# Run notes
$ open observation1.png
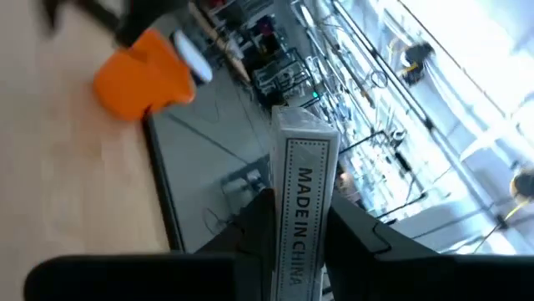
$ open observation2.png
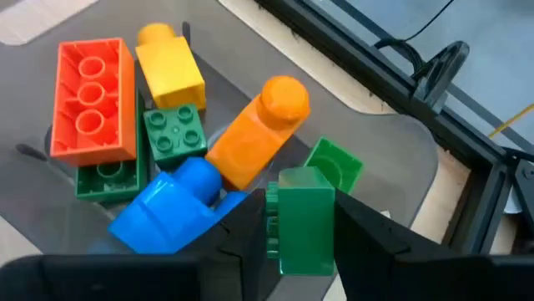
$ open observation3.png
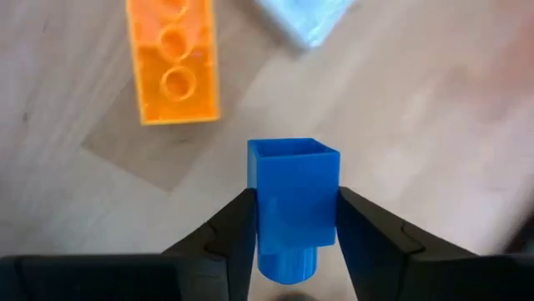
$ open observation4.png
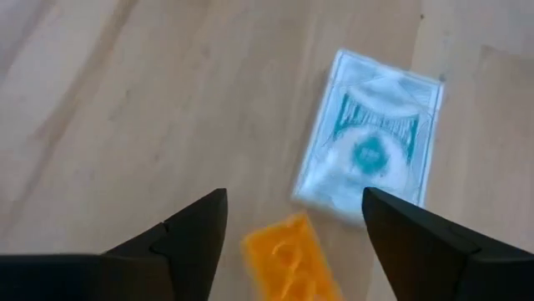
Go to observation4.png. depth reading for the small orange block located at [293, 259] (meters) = 0.12
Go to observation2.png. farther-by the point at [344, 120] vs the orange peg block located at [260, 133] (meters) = 0.06
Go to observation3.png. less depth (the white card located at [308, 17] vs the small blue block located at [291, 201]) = small blue block
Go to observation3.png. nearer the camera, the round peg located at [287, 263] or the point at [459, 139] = round peg located at [287, 263]
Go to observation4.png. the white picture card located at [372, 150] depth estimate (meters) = 0.14
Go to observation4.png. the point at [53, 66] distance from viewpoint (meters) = 0.16
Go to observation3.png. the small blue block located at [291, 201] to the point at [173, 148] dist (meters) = 0.07
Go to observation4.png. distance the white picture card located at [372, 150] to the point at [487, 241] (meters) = 0.08
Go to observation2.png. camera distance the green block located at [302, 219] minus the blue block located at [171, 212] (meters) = -0.04
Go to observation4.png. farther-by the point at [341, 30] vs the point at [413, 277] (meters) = 0.11
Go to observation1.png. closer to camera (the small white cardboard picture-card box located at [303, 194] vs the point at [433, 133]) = small white cardboard picture-card box located at [303, 194]
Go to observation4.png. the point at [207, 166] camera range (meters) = 0.15
